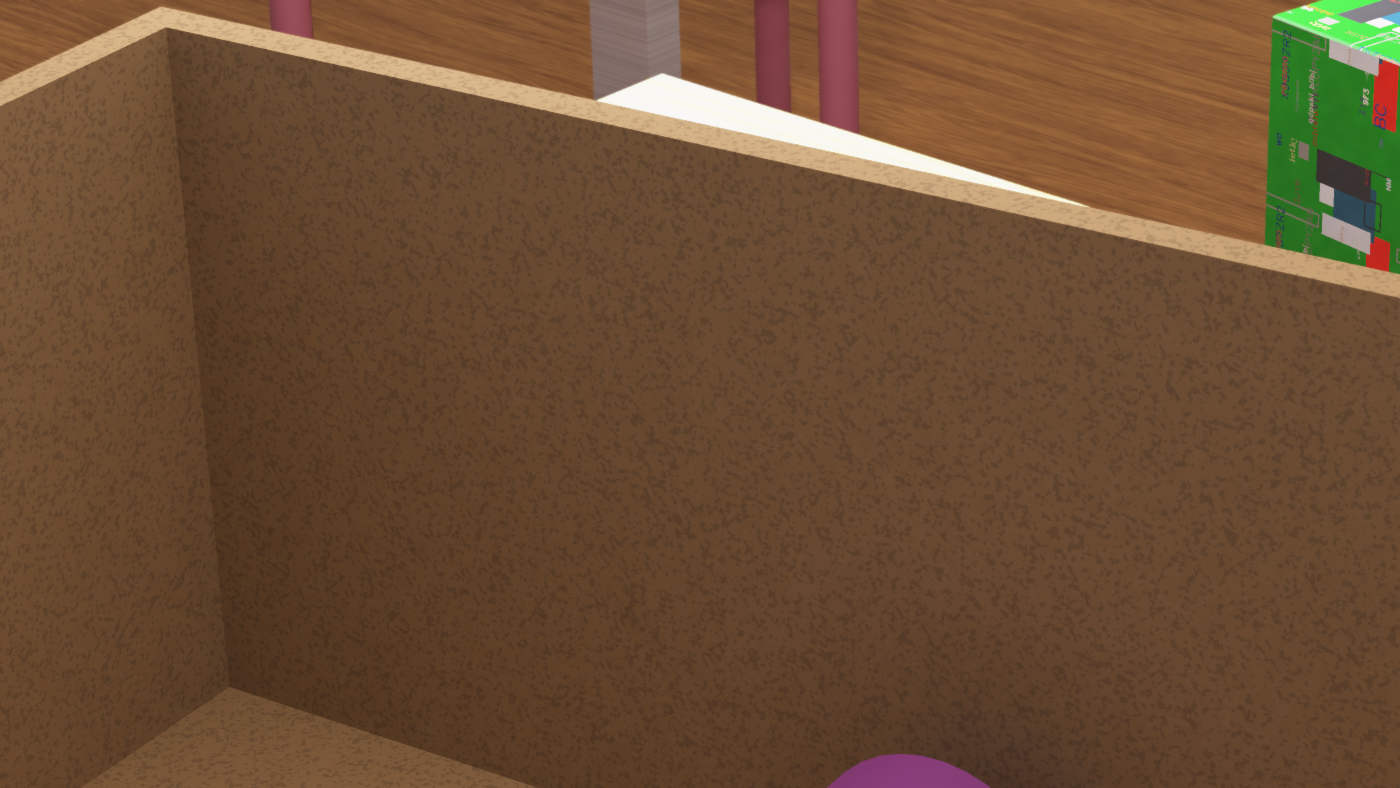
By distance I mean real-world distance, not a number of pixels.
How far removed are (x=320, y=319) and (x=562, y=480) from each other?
89mm

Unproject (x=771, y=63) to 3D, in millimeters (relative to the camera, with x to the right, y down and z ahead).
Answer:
(57, -265, 3153)

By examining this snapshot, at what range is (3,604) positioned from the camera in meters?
1.116

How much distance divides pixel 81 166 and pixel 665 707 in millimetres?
224

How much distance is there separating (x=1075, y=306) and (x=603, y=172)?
0.470 ft

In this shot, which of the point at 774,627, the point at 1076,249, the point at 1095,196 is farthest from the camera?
the point at 1095,196

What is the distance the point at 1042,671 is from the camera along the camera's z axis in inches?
40.66

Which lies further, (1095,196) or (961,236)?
(1095,196)

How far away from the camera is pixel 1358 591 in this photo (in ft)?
3.173

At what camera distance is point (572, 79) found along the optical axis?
3.554 meters

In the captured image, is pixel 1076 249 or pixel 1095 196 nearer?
pixel 1076 249

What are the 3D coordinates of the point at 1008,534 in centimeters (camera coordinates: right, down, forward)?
(8.0, 3.7, 102.1)

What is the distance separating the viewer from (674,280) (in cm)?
105.2

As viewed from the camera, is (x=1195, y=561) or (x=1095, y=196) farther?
(x=1095, y=196)

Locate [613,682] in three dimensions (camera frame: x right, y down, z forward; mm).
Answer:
(-25, 82, 1122)

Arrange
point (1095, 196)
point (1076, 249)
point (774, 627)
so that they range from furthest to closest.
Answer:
point (1095, 196)
point (774, 627)
point (1076, 249)

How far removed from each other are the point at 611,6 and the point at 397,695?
1838 mm

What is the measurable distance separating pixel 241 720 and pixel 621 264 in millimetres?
225

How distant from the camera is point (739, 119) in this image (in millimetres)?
1635

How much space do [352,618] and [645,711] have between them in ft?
0.346

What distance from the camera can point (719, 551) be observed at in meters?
1.080

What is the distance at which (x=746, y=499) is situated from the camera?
42.02 inches

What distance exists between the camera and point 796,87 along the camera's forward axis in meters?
3.519
